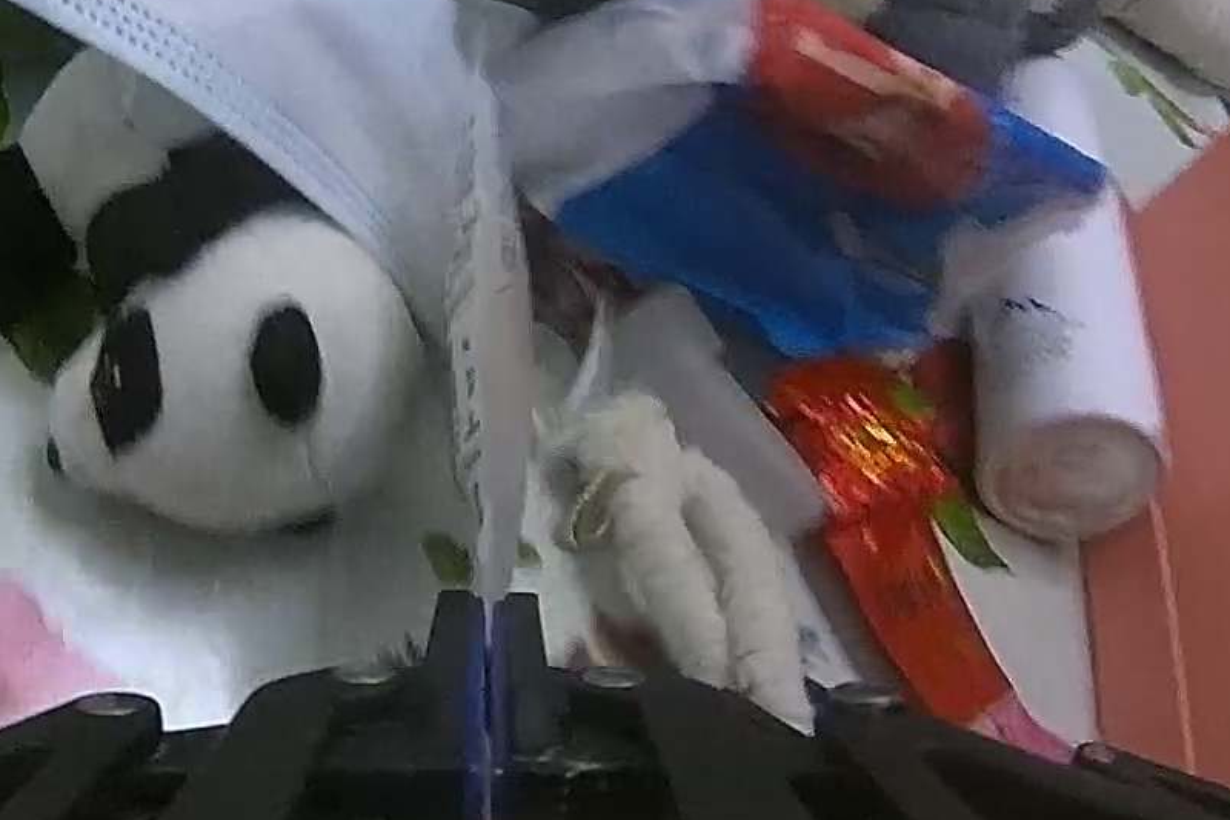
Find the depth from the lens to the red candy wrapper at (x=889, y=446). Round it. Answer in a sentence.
Along the camera's viewing axis, the red candy wrapper at (x=889, y=446) is 11in out.
